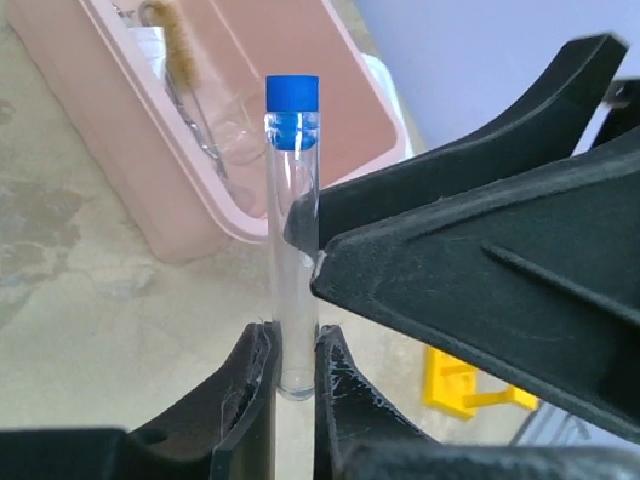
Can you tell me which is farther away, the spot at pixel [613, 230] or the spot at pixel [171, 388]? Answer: the spot at pixel [171, 388]
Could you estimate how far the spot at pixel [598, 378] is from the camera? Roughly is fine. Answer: 12 centimeters
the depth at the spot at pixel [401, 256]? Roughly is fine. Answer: 11 centimeters
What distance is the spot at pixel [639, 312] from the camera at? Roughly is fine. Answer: 11 centimeters
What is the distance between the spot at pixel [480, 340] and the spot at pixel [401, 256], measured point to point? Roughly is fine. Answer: 3 centimeters
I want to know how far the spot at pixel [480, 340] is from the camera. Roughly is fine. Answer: 11 centimeters
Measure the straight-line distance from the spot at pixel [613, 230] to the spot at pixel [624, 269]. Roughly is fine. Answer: 1 centimeter
